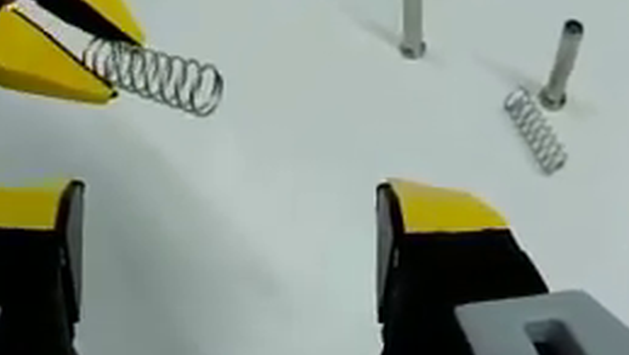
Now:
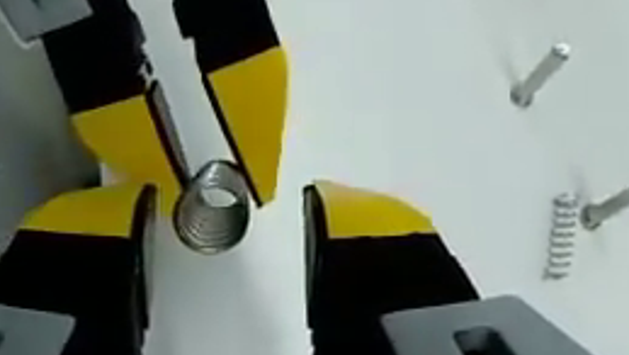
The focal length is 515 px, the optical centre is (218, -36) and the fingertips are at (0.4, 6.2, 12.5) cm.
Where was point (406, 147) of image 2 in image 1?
[324, 147]
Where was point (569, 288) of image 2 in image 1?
[576, 164]
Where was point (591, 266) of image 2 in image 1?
[577, 135]
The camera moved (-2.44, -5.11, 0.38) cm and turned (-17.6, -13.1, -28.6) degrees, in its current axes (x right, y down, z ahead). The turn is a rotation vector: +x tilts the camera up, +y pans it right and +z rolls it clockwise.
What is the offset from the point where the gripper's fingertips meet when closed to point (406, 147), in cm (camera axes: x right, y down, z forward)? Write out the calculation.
Same point in image 1: (324, 147)
Lens distortion: large, but it mostly cancels out here
With the camera's turn undone = (324, 147) rotated by (17.6, 13.1, 28.6) degrees = (374, 48)
Shift in y = 48 − 147 = -99 px
Pixels from centre = 48 − (-36) = 84 px
Depth = (focal length × move down − pixels from centre × move ahead) / shift = (515 × (-5.11) − 84 × 0.38) / (-99) = (-2631.65 − 31.92) / (-99) = -2663.57 / (-99) = 26.9 cm
Right of the camera ≈ 10.8 cm
Down from the camera ≈ 10.5 cm
From the fingertips = (right, down, depth) − fingertips = (10.8, 10.5, 26.9) − (0.4, 6.2, 12.5) = (10.4, 4.3, 14.4) cm
Is that point where the fingertips would close? no
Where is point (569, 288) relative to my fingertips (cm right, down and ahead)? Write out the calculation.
Same point in image 1: (576, 164)
Lens distortion: too large to triangulate
Depth by eye ≈ 19.6 cm
Right of the camera ≈ 19.8 cm
Down from the camera ≈ 18.2 cm
From the fingertips = (right, down, depth) − fingertips = (19.8, 18.2, 19.6) − (0.4, 6.2, 12.5) = (19.4, 12.0, 7.1) cm
Is that point where the fingertips would close? no
